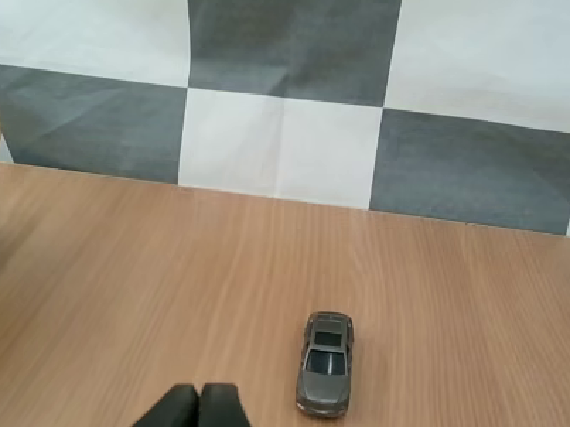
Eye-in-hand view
Estimate the camera's range to the point at [296, 195]. [cm]
Close to 45.1 cm.
how far away is the point at [347, 381] from the camera in this shot
[cm]
Depth: 26.5 cm.
What's the distance to the point at [77, 36] from the camera position? [cm]
Approximately 43.5 cm.
Can you tell how far the point at [6, 88] is from the camera? [cm]
Approximately 44.6 cm.
